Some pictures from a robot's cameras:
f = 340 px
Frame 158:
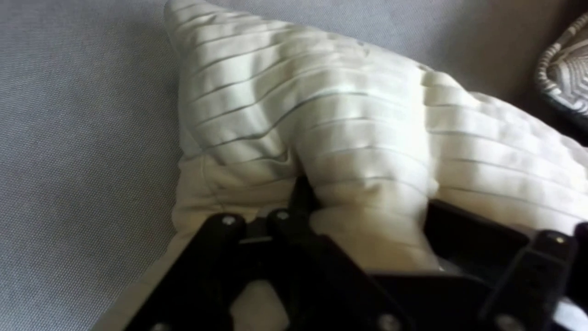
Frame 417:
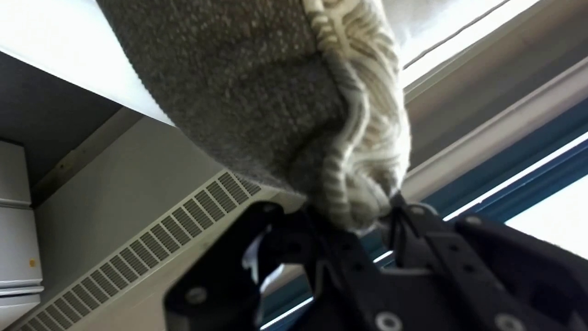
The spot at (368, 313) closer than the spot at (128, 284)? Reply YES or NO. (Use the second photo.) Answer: YES
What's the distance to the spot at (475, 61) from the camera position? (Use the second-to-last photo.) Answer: 307 millimetres
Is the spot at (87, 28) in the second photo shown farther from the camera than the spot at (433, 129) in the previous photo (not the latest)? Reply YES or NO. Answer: YES
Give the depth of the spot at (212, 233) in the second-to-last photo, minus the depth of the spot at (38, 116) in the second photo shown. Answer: -1198 millimetres
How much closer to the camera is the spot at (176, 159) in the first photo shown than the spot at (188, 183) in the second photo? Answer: 982 millimetres
